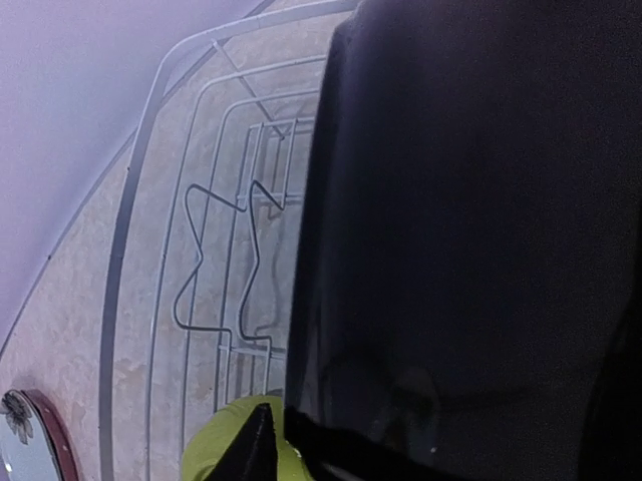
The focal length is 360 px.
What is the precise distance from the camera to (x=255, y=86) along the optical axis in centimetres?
31.4

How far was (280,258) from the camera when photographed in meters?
0.262

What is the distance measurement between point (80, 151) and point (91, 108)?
0.190ft

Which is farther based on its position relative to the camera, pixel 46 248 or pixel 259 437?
pixel 46 248

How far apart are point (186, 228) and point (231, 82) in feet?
0.510

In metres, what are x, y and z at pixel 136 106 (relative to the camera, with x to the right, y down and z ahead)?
(-0.225, -0.164, 0.370)

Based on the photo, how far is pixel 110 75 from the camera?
1.036ft

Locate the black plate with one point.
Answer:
(471, 230)

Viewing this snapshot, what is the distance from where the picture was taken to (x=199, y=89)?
13.46 inches

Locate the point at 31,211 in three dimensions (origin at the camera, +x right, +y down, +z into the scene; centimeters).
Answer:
(-36.8, -3.7, 34.3)

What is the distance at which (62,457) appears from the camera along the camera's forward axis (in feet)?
0.892

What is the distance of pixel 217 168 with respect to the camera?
304 mm

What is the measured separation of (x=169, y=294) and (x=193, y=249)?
0.151 feet

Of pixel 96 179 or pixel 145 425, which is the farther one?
pixel 96 179

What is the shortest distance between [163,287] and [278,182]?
0.455ft

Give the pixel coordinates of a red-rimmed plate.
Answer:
[40, 441]

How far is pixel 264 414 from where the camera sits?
8.4 cm

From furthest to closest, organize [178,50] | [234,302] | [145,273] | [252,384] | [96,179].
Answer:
[96,179], [145,273], [234,302], [252,384], [178,50]

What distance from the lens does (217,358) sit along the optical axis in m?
0.259

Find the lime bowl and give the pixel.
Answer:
(216, 446)
